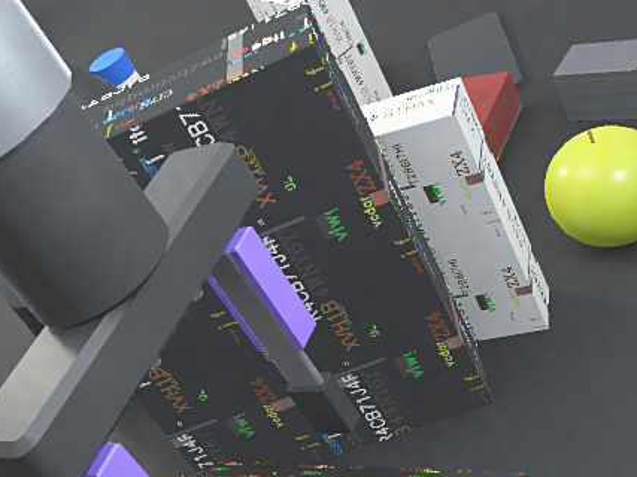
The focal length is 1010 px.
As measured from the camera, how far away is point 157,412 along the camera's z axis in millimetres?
647

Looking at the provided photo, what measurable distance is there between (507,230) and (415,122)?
99 millimetres

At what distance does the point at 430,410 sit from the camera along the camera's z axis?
658mm

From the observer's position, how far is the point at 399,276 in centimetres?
59.3

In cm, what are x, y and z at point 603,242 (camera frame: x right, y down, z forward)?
(19.1, 0.3, 69.4)

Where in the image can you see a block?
(610, 81)

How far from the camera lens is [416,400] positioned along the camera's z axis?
0.65 metres

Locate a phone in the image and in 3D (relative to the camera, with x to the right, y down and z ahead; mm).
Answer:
[473,51], at (150, -181, 998)

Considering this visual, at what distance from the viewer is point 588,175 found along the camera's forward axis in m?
0.68

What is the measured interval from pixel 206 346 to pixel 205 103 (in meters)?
0.17

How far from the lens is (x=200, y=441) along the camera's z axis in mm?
664

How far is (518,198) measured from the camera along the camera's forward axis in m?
0.81

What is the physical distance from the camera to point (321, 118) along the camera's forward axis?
530mm

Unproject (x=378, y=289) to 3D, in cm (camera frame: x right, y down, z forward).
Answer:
(3.5, 3.0, 59.8)

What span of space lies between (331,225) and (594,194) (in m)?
0.20
